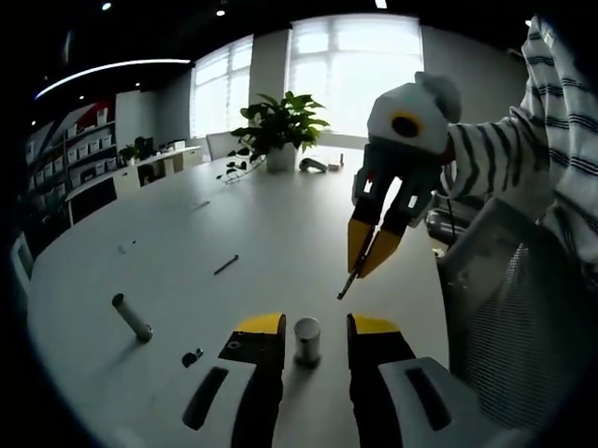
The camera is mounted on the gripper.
Give me the range from the camera to point x=453, y=116. (Unit: cm) Digits only.
Answer:
15.1
How far does the camera sit from point x=285, y=64? (Unit: cm) Digits only.
Answer:
195.8
Point x=210, y=90 — depth? (Unit: cm) Digits only.
Answer:
259.6
Measure point x=206, y=208 to point x=297, y=73, straight line. (Unit: cm) Digits only.
Answer:
262.7
the camera and point x=206, y=208 more than 100 cm apart?
Answer:
no
